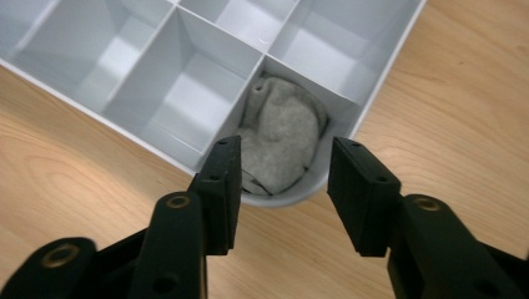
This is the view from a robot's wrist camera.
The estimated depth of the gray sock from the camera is 180mm.
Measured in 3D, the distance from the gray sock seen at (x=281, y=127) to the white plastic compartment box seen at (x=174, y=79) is 93mm.
